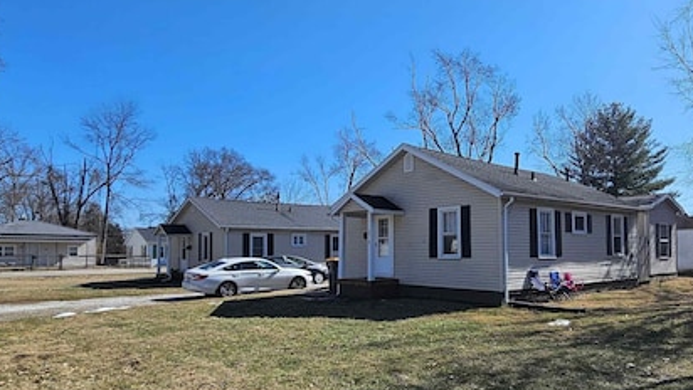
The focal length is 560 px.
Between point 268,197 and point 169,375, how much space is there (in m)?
54.1

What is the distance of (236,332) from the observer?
10613 mm

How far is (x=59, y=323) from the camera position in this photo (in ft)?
40.6

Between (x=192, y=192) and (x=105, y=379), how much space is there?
56.1 m

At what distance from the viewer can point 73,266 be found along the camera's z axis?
48.6 meters

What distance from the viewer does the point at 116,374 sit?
7463 mm

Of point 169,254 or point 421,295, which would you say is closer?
point 421,295

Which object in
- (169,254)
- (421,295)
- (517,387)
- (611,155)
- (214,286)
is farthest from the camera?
(611,155)

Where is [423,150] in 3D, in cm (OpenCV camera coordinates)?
(219, -125, 1607)

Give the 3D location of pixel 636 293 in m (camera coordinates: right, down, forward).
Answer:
(8.92, 3.04, 16.92)

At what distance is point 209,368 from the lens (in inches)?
299

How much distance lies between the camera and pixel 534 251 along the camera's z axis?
1491cm

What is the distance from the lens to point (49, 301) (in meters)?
18.0

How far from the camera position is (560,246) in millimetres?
15891

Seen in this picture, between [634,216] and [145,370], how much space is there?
712 inches

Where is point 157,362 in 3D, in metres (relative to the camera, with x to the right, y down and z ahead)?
(-2.77, 2.46, 8.12)

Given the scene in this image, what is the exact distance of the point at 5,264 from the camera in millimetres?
45973

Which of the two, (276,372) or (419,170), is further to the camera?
(419,170)

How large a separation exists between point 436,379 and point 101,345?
6064 mm

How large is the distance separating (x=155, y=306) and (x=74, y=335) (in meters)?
4.87

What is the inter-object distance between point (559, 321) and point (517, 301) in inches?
121

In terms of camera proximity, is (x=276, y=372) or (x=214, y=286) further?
(x=214, y=286)

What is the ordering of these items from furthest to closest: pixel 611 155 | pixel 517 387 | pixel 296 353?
1. pixel 611 155
2. pixel 296 353
3. pixel 517 387
